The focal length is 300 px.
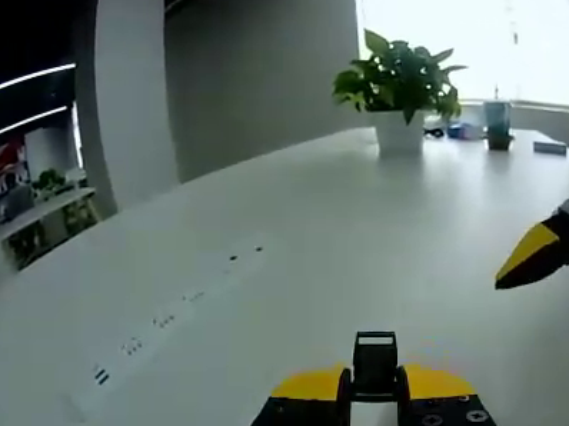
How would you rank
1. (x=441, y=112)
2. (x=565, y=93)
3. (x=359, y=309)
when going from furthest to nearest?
(x=565, y=93)
(x=441, y=112)
(x=359, y=309)

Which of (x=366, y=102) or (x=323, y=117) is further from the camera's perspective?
(x=323, y=117)

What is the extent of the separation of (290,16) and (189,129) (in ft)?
5.555

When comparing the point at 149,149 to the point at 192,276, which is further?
the point at 149,149

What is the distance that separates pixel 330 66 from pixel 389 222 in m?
2.211

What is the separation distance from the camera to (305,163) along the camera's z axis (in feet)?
2.806

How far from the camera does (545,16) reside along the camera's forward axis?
119.0 centimetres

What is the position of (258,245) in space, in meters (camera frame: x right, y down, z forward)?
(-0.034, 0.039, 0.379)

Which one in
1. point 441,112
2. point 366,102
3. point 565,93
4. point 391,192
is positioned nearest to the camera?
point 391,192

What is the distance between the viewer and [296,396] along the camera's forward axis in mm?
80

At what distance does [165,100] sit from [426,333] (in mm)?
2808

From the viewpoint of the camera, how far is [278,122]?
264.8cm

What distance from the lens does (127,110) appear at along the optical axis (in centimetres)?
219.2

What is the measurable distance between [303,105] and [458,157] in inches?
77.51

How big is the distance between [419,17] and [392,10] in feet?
0.745

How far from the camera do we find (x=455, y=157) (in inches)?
26.51

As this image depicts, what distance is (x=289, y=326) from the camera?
0.735 ft

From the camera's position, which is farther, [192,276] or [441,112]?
[441,112]

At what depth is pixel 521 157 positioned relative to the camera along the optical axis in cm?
60.5

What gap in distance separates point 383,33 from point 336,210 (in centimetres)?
218.2

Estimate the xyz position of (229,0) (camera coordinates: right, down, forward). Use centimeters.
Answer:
(-72.1, -213.4, 253.7)

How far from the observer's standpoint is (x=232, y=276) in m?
0.318

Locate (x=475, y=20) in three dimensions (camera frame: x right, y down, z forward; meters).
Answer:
(1.252, -1.445, 1.545)
